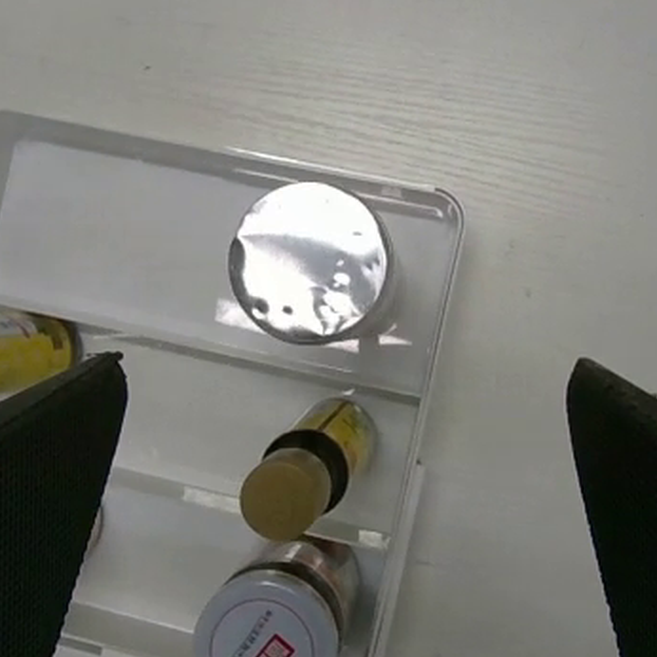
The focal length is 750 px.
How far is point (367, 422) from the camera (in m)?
0.39
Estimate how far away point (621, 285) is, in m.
0.41
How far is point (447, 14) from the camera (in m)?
0.42
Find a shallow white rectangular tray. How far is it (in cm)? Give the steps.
Location: (97, 228)
Edges: (128, 653), (226, 151)
Size in pixels = √((226 − 128)² + (653 − 151)²) = 511 px
Real size ≈ 27.2 cm
Depth = focal length × real size ÷ size in pixels = 750 × 27.2 ÷ 511 = 39.9 cm
